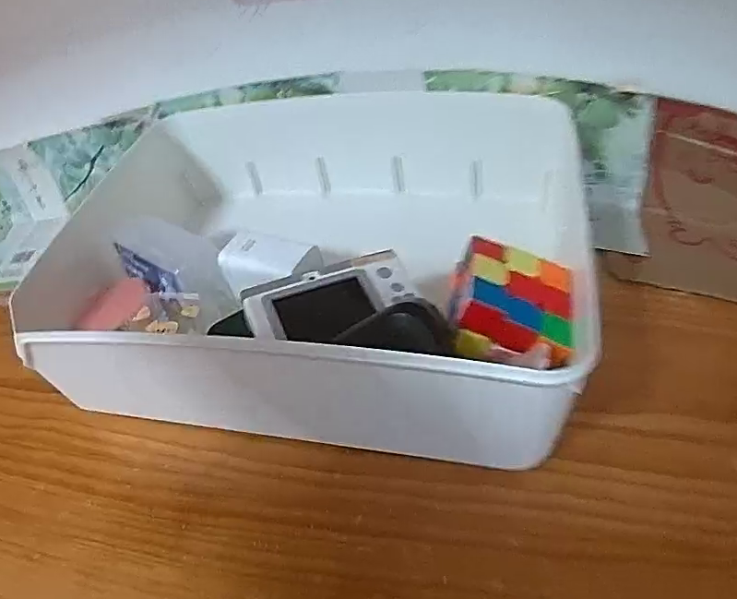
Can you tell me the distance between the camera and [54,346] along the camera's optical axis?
0.881 ft

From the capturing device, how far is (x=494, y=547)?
0.791 ft

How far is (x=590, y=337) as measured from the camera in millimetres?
210

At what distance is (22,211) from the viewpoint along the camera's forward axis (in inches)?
21.45

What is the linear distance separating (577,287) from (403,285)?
0.094 metres

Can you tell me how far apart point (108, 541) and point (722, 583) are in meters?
0.322

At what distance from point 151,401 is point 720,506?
1.028ft

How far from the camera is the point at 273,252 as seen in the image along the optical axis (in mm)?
330

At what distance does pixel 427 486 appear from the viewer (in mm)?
268

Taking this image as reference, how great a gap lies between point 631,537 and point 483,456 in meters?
0.084

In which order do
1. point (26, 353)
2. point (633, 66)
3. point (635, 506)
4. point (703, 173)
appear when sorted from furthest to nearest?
point (703, 173), point (633, 66), point (26, 353), point (635, 506)

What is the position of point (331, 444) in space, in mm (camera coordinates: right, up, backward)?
(-19, -75, -288)

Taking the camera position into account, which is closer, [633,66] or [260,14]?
[633,66]

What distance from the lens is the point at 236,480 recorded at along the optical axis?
0.284 m

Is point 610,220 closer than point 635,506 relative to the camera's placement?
No

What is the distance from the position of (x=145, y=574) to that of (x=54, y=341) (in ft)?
0.432

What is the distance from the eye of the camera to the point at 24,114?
1.484 ft

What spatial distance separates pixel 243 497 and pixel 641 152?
352 millimetres

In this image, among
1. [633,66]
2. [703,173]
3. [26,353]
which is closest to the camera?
[26,353]

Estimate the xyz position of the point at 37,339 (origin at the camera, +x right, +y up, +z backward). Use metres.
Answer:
(-0.174, -0.013, -0.266)

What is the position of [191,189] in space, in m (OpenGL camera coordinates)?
(-0.148, 0.100, -0.473)

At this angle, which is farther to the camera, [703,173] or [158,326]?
[703,173]

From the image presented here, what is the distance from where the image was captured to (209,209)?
1.566ft
